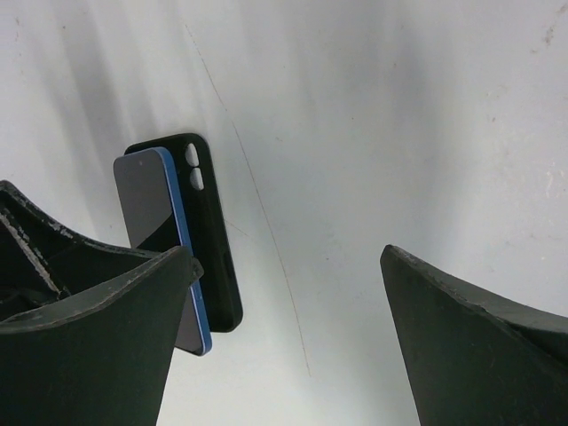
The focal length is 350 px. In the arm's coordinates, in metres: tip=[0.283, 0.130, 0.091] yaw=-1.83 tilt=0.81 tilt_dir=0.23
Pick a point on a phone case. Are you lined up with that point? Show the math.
Phone case: at (201, 204)
Spot straight below the gripper: (340, 221)
Gap right in the image ≈ -0.101 m
Gap up in the image ≈ 0.004 m
Image right, in the arm's axes = (cos(yaw), sin(yaw)) = (cos(-1.83), sin(-1.83)) = (-0.256, -0.967)
Image up, in the arm's axes = (-sin(yaw), cos(yaw)) = (0.967, -0.256)
Move = gap right × image right + gap up × image up = -0.101 × (-0.256, -0.967) + 0.004 × (0.967, -0.256) = (0.030, 0.097) m
New position = tip + move = (0.283, 0.130) + (0.030, 0.097) = (0.313, 0.227) m
Length of the move = √(0.030² + 0.097²) = 0.102 m
Lined up (within 0.02 m)? 0.102 ≥ 0.02, so no
